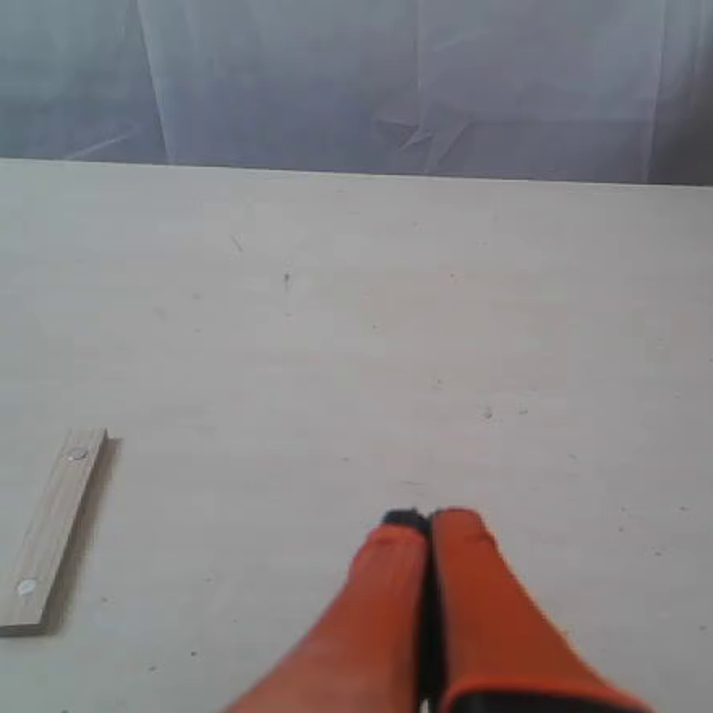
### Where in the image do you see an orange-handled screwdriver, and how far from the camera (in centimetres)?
Not in the image

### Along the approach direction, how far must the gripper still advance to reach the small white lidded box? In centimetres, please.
Small white lidded box not visible

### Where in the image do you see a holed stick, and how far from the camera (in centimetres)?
(51, 532), 34.2cm

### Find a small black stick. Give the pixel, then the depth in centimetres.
Not in this picture

